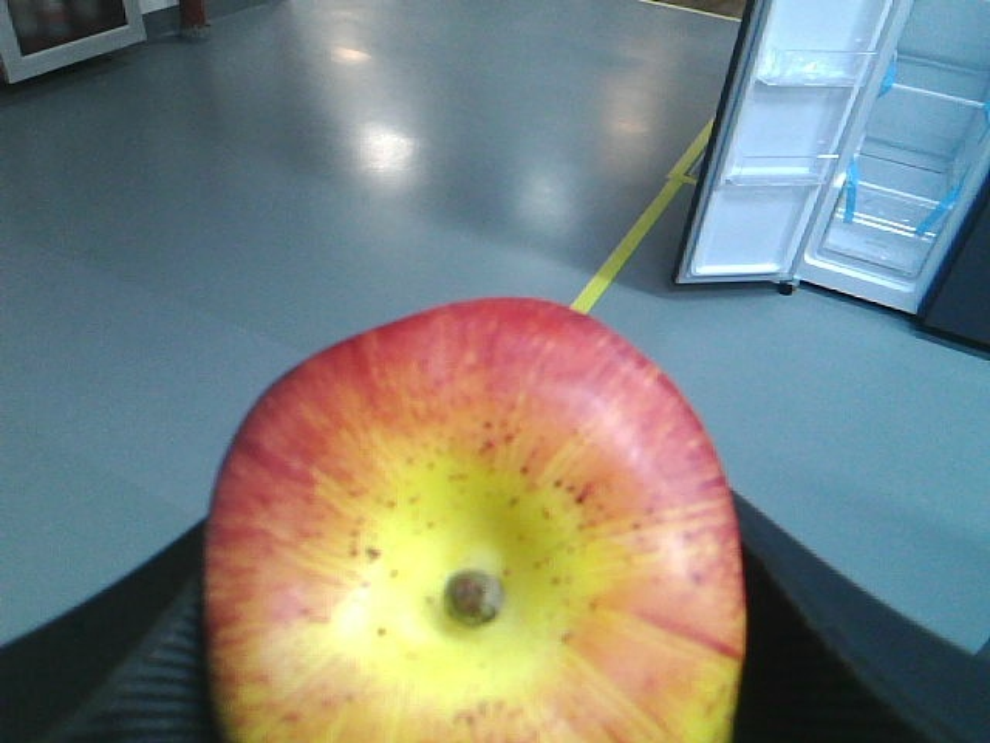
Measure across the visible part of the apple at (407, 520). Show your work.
Physical size ≈ 6.2 cm
Endpoints: (208, 520), (735, 520)
Apparent size = 735 - 208 = 527 px
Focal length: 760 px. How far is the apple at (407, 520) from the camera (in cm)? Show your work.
Depth = focal length · physical size / apparent size = 760 · 6.2 / 527 = 8.9 cm
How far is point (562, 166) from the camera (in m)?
2.956
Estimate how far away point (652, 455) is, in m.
0.091
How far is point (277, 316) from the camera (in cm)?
207.4
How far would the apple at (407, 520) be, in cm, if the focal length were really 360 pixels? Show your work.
Depth = focal length · physical size / apparent size = 360 · 6.2 / 527 = 4.2 cm
